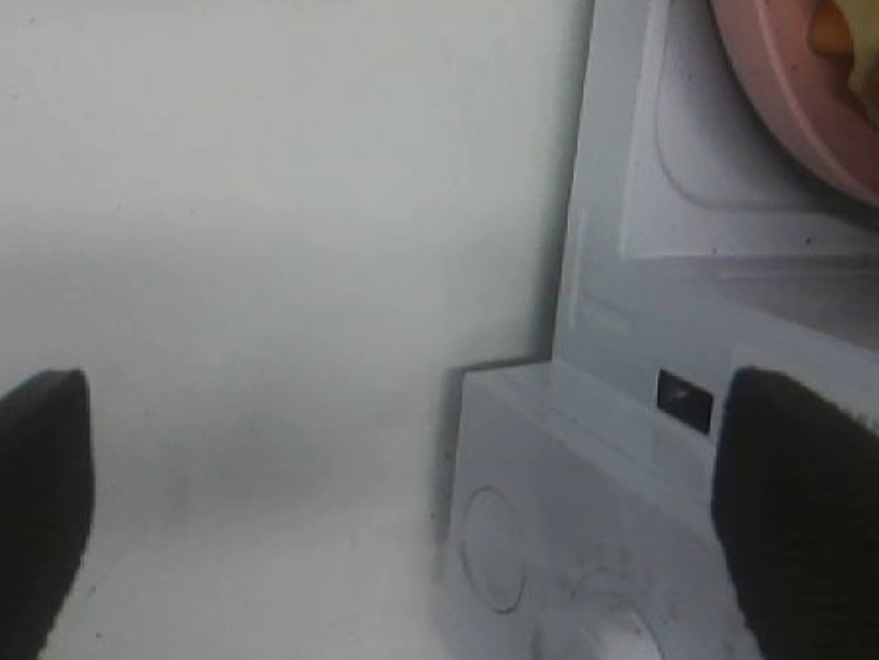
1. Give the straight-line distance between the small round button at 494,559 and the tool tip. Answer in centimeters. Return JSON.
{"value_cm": 20}
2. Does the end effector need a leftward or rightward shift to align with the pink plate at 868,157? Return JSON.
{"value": "right"}
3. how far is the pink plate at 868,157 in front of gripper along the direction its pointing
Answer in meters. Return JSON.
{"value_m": 0.19}
